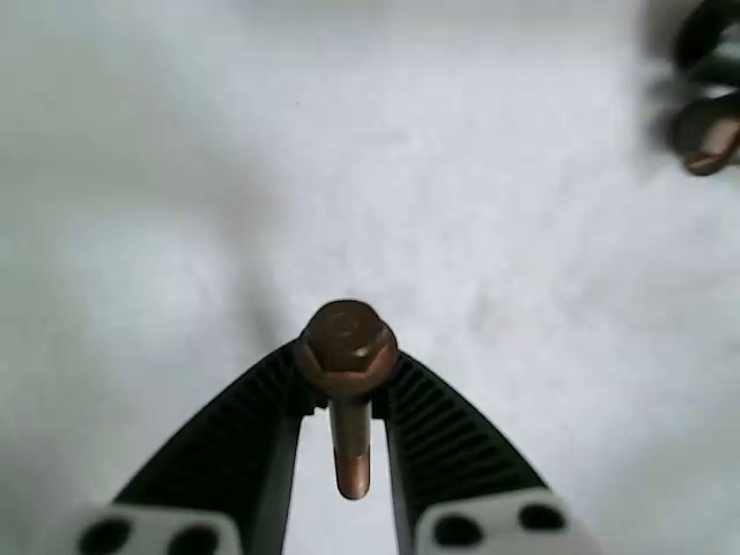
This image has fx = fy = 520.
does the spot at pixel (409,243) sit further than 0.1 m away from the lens Yes.
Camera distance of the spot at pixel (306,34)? The depth is 0.13 m.
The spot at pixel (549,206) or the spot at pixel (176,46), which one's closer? Closer: the spot at pixel (176,46)
